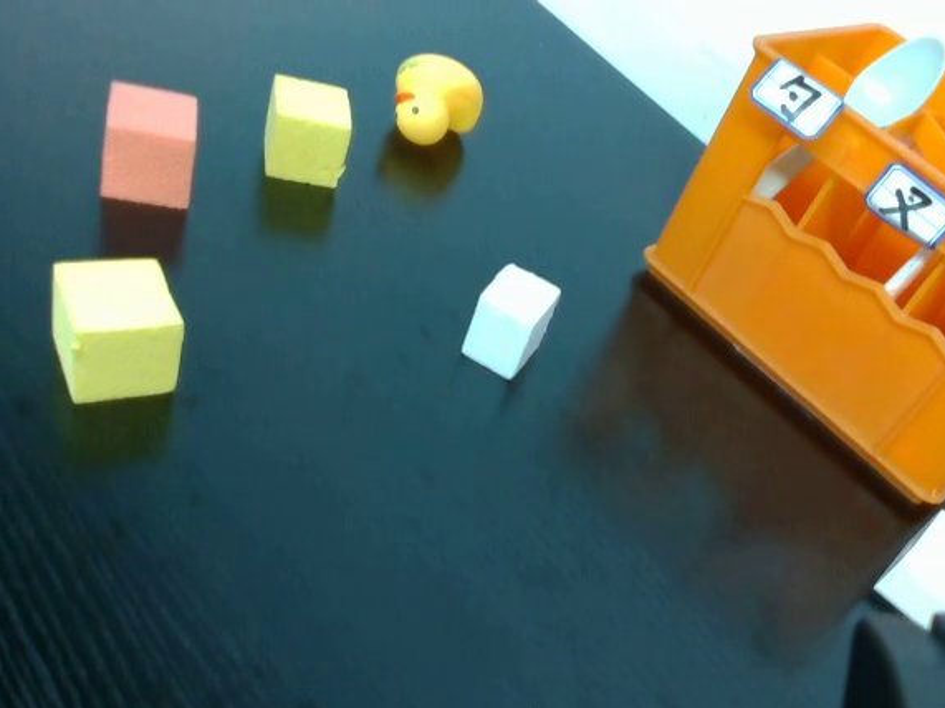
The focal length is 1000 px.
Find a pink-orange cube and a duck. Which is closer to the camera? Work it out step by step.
Pink-orange cube: at (153, 123), depth ≈ 42.3 cm
Duck: at (439, 91), depth ≈ 54.7 cm
Compare the depths: 42.3 < 54.7
Closer to the camera: pink-orange cube
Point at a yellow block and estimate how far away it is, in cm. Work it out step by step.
Pixel: (116, 318)
Edge pixels: (113, 260), (122, 397)
Span in pixels = √((122 − 113)² + (397 − 260)²) = 137 px
Actual span ≈ 5.0 cm
Depth = focal length × actual span ÷ span in pixels = 1000 × 5.0 ÷ 137 = 36.5 cm
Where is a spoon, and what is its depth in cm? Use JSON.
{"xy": [899, 81], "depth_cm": 48.8}
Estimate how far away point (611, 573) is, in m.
0.398
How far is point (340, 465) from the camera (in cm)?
38.5
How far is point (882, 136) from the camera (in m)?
0.438
